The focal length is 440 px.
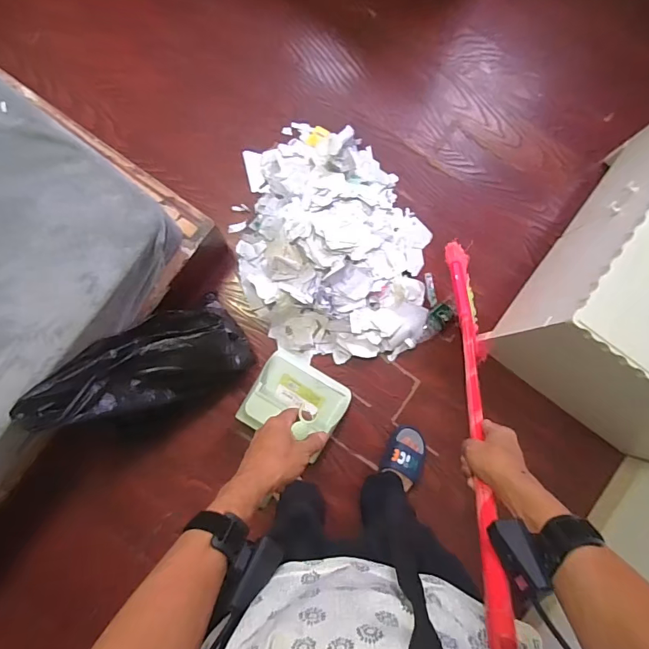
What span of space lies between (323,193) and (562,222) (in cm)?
82.6

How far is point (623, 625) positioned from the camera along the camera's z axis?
1.070 ft

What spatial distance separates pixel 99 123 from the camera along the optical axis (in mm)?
1432

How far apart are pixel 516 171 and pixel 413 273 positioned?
1.773 ft

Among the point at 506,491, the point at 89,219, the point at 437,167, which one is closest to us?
the point at 506,491

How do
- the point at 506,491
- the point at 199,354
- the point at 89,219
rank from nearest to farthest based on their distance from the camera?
the point at 506,491 → the point at 89,219 → the point at 199,354

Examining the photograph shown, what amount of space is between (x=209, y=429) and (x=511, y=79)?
1.52m

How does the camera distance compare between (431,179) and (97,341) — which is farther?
(431,179)

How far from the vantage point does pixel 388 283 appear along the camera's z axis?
1.35m

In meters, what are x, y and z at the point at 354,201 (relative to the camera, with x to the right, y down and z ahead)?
(0.091, -0.369, 1.330)

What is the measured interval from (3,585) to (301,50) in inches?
76.38

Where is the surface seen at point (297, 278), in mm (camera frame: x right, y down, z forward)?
(-82, -137, 1311)

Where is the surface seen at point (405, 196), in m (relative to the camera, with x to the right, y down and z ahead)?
(0.265, -0.416, 1.448)

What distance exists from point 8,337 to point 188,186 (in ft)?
2.50

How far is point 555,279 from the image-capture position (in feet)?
3.94

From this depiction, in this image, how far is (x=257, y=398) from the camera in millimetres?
1238

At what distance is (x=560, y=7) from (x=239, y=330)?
201.5 centimetres

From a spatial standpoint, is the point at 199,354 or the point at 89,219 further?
the point at 199,354

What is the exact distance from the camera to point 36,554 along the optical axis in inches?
52.96

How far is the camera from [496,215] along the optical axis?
58.40 inches

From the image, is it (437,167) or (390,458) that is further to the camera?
(437,167)

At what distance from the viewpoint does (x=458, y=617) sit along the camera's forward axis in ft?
1.28

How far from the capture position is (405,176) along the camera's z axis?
1.44 meters
